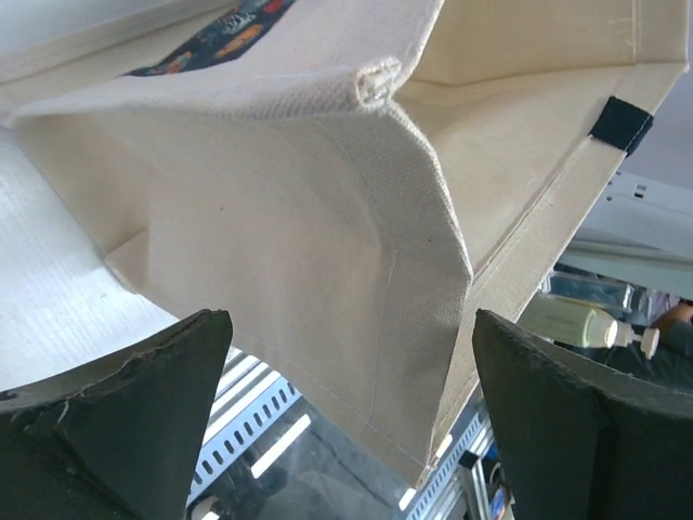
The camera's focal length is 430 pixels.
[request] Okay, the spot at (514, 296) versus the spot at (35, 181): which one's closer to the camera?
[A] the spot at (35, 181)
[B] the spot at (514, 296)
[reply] [B]
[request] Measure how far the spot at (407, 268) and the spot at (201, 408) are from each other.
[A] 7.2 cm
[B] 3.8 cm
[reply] [A]
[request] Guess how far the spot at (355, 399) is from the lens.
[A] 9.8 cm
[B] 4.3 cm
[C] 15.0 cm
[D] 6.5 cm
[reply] [C]
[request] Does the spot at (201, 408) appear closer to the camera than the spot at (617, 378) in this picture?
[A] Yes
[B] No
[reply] [B]
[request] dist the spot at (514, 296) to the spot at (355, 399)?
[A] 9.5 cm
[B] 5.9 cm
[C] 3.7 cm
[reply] [A]
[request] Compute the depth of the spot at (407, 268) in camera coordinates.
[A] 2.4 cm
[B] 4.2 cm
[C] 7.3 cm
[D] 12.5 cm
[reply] [D]
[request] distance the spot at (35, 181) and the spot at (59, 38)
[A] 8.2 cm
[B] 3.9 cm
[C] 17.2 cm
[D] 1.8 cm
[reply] [A]
